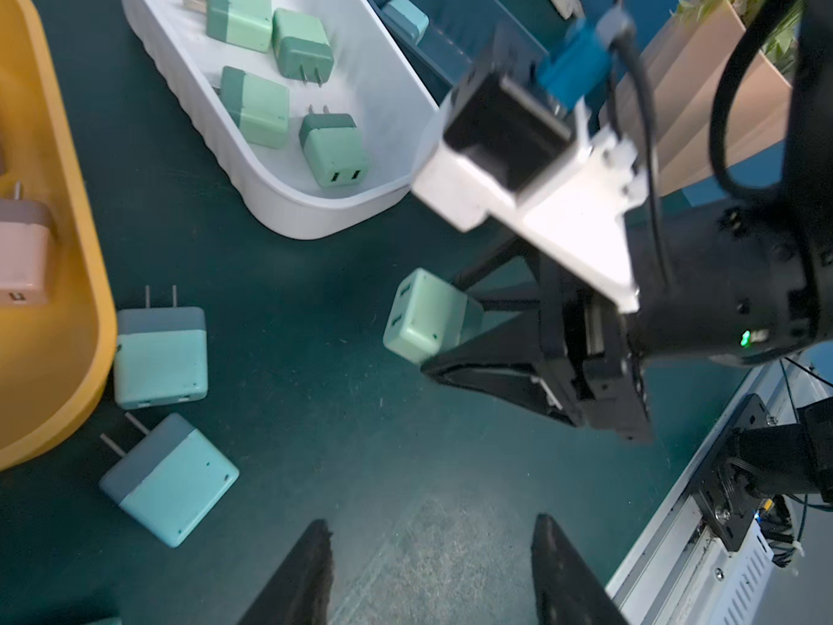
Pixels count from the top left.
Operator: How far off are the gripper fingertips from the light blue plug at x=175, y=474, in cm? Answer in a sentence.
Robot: From the end effector fingertips to the light blue plug at x=175, y=474 it is 15.7 cm.
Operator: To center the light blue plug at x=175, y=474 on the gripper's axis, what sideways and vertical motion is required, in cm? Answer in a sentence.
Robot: Aligning the claw with the light blue plug at x=175, y=474 in the end effector's frame takes 12.1 cm left and 7.2 cm down.
